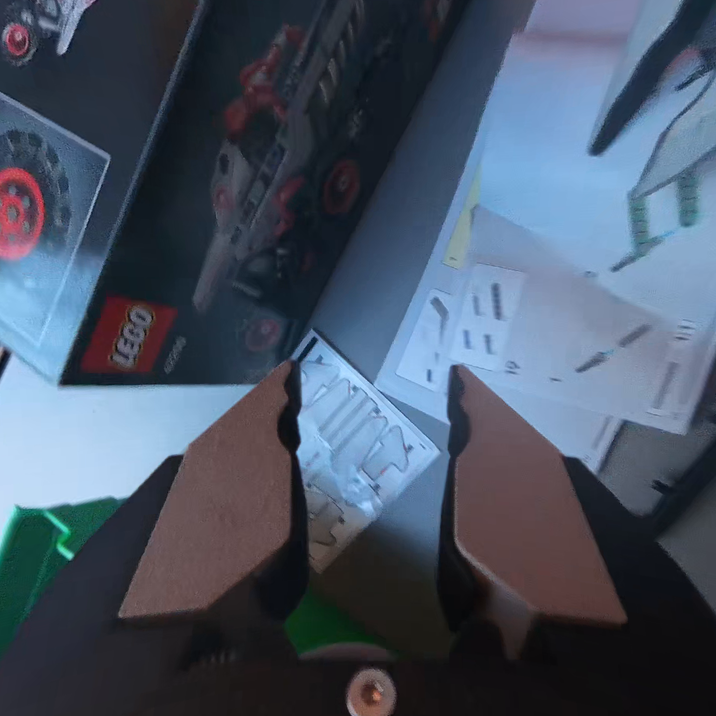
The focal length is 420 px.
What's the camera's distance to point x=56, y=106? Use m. 0.150 m.
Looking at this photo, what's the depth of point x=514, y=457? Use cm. 8.8 cm.
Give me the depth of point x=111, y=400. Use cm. 32.6 cm.
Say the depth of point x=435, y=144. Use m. 0.248 m.
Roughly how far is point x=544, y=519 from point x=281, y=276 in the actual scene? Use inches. 6.8 in.
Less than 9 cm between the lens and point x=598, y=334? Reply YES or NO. NO.
